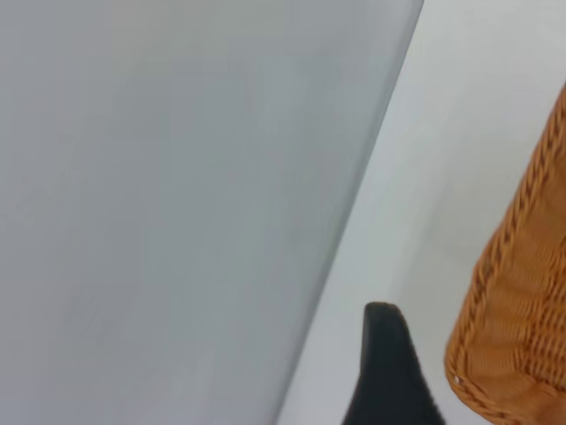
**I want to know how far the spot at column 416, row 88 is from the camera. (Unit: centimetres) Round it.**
Roughly 63 cm from the viewpoint.

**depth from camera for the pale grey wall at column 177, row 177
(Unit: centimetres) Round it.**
Around 50 cm.

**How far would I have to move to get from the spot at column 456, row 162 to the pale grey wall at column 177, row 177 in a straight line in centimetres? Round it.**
Best guess: 29 cm.

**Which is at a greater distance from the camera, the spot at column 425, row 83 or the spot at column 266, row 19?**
The spot at column 425, row 83 is farther.

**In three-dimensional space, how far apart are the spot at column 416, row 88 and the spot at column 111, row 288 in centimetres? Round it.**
They're about 40 cm apart.

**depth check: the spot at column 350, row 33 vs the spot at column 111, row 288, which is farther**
The spot at column 350, row 33 is deeper.

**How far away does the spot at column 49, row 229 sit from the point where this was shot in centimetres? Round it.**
It's roughly 44 cm from the lens.

